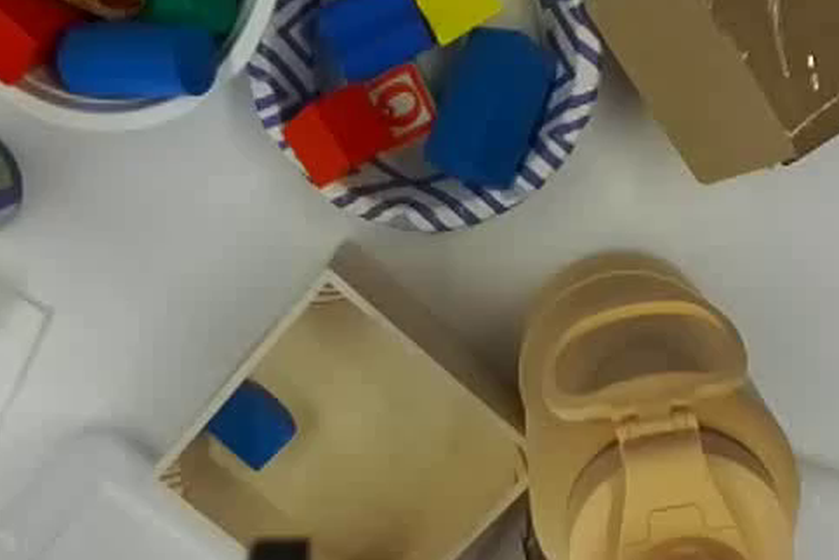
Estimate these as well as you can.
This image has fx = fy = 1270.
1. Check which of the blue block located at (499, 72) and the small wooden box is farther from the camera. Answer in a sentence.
I think the small wooden box.
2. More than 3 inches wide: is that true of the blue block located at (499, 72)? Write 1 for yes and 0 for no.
0
